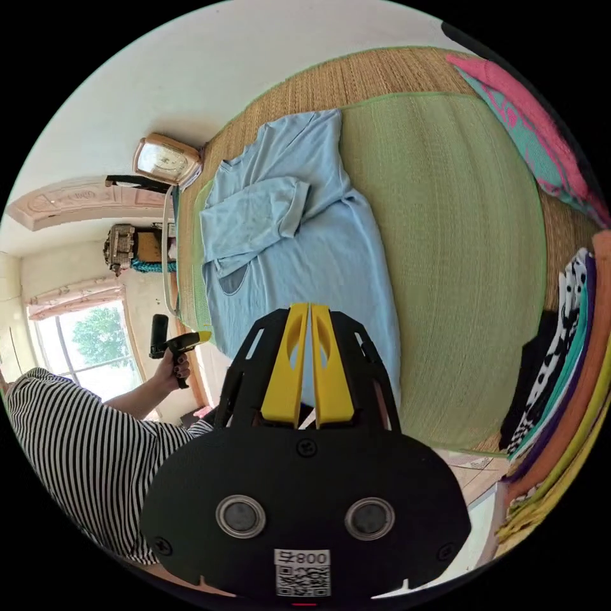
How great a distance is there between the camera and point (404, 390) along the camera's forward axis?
296mm

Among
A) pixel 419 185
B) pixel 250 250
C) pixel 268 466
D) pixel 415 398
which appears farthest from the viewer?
pixel 250 250

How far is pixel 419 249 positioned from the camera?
247 mm

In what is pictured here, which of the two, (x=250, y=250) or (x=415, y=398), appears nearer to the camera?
(x=415, y=398)

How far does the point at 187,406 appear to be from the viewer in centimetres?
285.2

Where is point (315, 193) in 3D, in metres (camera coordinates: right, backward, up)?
(0.015, -0.329, 0.244)

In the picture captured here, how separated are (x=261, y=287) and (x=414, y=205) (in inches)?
16.19

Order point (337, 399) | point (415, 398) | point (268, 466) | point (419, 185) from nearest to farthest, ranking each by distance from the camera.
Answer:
1. point (268, 466)
2. point (337, 399)
3. point (419, 185)
4. point (415, 398)

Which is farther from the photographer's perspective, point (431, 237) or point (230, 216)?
point (230, 216)

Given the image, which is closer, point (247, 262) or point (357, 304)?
point (357, 304)

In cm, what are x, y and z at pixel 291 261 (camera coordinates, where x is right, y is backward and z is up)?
(-4.0, -40.9, 11.3)

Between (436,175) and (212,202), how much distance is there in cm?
73.8

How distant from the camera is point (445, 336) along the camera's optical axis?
24.3 cm

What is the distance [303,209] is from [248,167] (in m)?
0.294

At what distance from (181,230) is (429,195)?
1174 mm

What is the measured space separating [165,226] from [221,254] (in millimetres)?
751

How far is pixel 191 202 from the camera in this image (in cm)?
72.4

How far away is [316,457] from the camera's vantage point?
1.65 inches

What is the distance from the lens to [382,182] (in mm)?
254

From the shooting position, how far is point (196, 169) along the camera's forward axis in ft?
2.098

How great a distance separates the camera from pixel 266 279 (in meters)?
0.463

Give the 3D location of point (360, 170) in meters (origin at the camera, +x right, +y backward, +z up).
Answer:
(0.100, -0.271, 0.267)

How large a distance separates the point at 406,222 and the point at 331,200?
0.488ft
